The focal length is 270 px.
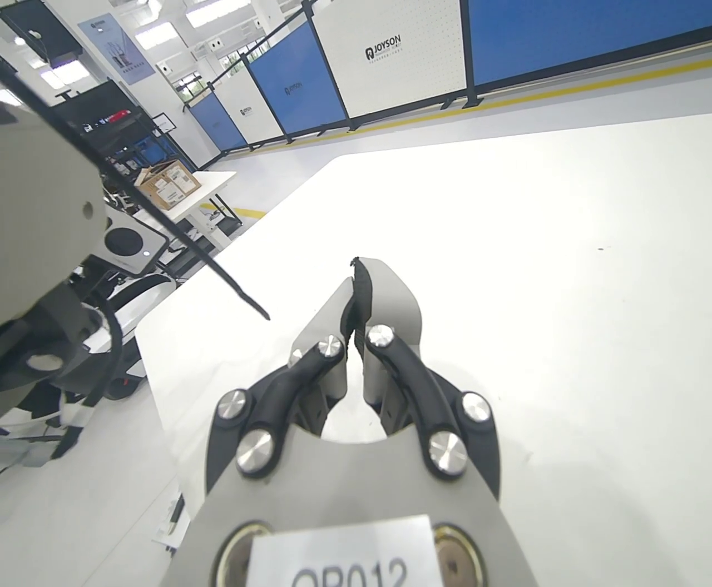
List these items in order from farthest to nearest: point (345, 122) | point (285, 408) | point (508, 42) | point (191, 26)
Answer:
1. point (191, 26)
2. point (345, 122)
3. point (508, 42)
4. point (285, 408)

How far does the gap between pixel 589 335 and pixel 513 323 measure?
0.046 meters

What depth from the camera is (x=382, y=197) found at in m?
0.406

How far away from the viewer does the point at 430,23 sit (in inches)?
69.20

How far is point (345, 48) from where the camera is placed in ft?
7.234

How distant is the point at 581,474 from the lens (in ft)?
0.442

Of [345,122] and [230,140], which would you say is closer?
[345,122]

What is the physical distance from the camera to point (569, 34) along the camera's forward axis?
1.449m

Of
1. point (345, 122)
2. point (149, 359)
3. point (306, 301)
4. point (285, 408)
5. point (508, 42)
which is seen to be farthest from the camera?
point (345, 122)

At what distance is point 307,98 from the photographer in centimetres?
280.7

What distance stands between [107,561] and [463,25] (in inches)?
124.94

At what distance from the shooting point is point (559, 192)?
27.2cm

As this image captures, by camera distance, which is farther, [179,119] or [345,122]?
[179,119]

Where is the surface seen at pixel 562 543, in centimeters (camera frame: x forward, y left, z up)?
(12.1, -9.8, -13.0)

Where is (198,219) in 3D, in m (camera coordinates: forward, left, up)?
(1.315, 0.857, 0.319)

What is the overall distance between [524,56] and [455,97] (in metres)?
0.492

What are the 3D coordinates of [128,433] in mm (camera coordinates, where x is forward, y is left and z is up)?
(1121, 1065, -705)

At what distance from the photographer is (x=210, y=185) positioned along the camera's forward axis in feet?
4.222

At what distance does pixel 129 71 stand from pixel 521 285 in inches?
221.90

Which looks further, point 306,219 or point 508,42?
point 508,42

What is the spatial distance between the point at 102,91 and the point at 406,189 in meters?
4.585

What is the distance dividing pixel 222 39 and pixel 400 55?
11.598ft

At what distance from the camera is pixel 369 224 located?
37.0cm
